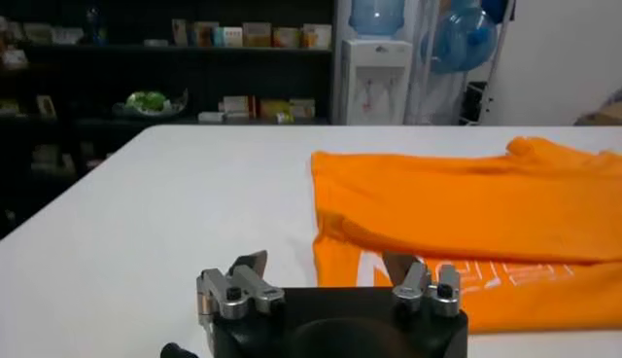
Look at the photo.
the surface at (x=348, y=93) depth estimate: 154.3 centimeters
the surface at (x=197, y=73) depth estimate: 179.6 centimeters
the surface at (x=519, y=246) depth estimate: 31.1 centimeters
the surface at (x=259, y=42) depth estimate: 165.7 centimeters
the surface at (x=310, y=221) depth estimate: 35.1 centimeters
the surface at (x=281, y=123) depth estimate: 167.9 centimeters
